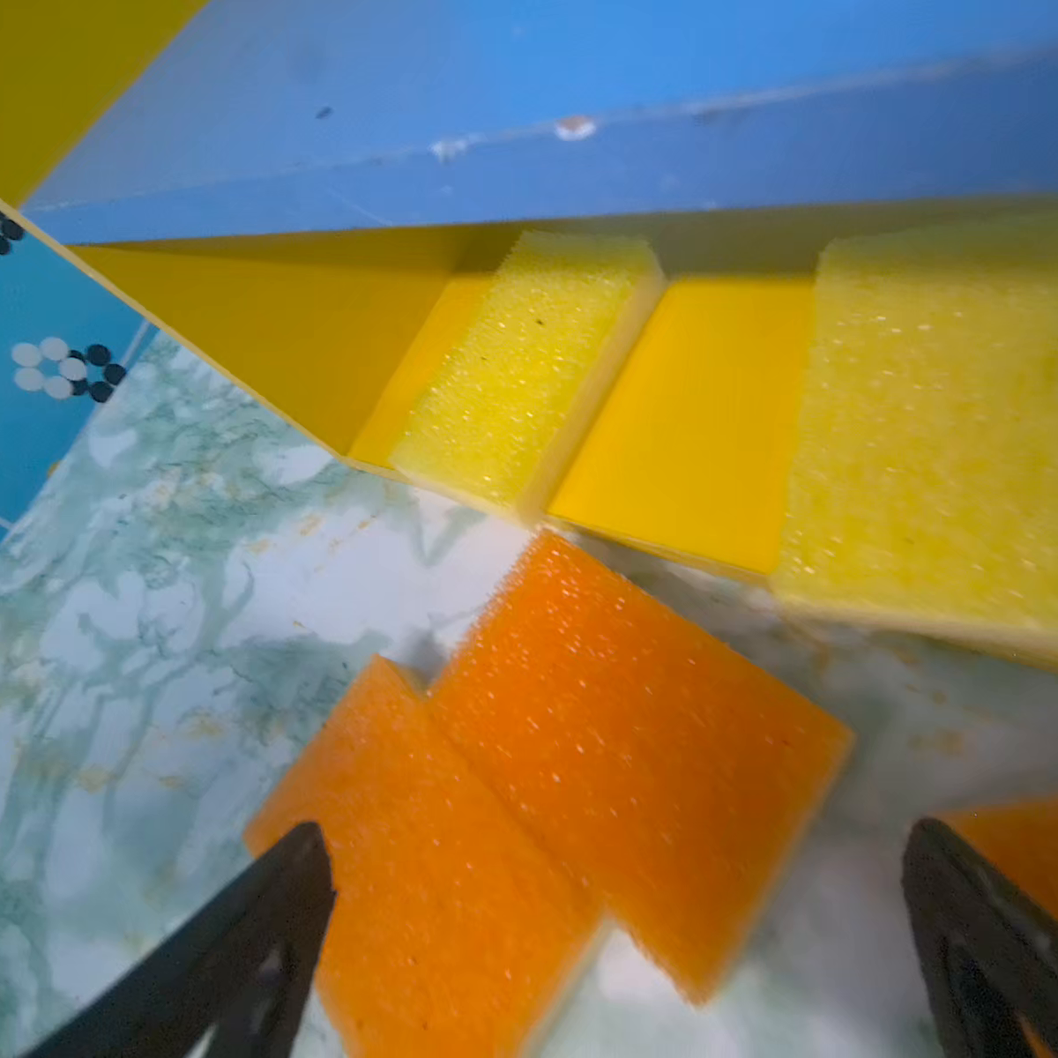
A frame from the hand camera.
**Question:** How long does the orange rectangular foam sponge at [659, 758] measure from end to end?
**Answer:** Around 11.0 centimeters

